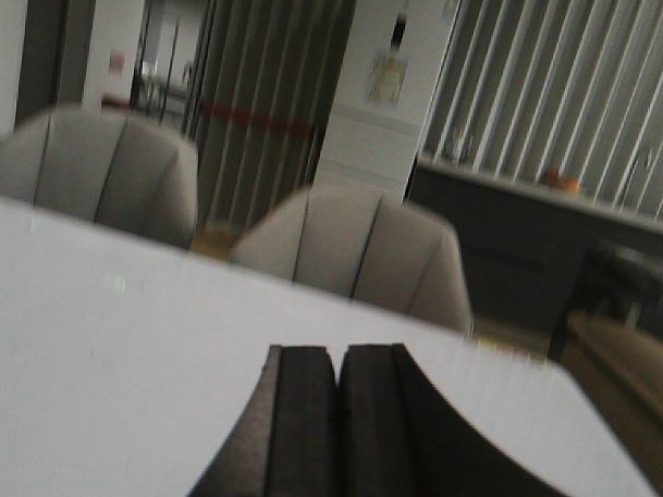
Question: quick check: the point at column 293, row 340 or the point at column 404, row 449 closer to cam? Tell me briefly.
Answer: I'd say the point at column 404, row 449.

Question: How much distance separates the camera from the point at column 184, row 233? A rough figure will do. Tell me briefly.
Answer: Approximately 113 cm.

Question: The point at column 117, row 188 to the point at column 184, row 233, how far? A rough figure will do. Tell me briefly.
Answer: Straight line: 24 cm.

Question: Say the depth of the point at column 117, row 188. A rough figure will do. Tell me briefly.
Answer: 124 cm from the camera.

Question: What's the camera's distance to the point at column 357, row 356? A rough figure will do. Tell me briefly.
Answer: It's 11 cm away.

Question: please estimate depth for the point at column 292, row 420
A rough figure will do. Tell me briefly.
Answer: Maybe 9 cm.

